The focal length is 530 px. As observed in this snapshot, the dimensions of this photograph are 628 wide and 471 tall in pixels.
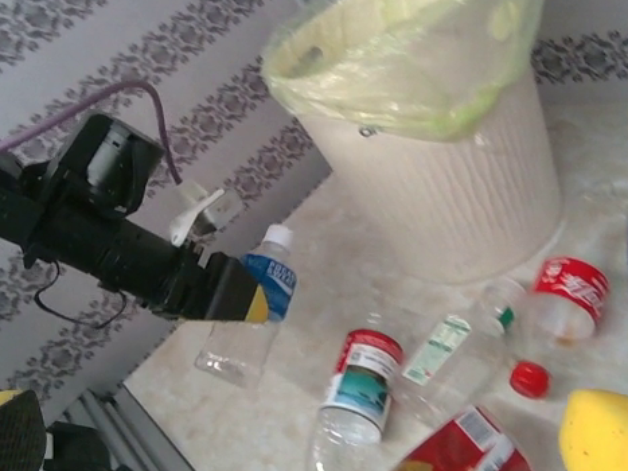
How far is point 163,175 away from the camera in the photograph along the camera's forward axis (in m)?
0.85

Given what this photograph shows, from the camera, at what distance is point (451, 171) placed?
508mm

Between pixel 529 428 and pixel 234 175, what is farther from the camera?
pixel 234 175

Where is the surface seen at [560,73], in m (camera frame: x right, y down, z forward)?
(0.349, -0.230, 0.748)

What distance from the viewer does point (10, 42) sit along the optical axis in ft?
2.25

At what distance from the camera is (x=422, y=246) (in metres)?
0.59

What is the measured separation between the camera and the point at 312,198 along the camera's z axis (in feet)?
3.08

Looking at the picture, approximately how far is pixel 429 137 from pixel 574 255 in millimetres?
221

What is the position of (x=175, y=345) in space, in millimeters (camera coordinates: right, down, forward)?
(-212, 167, 807)

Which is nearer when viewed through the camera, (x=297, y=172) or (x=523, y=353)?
(x=523, y=353)

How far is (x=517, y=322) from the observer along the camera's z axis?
0.52 m

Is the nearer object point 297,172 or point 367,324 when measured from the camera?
point 367,324

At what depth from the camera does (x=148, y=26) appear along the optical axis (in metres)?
0.79

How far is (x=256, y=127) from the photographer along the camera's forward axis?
0.94 meters

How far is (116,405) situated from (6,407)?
2.543ft

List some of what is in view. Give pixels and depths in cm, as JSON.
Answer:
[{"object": "loose red cap", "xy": [527, 378], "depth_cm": 44.4}, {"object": "bin", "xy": [459, 176], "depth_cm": 51.3}]

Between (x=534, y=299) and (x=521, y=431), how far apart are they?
4.50 inches

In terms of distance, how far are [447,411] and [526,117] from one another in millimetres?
289
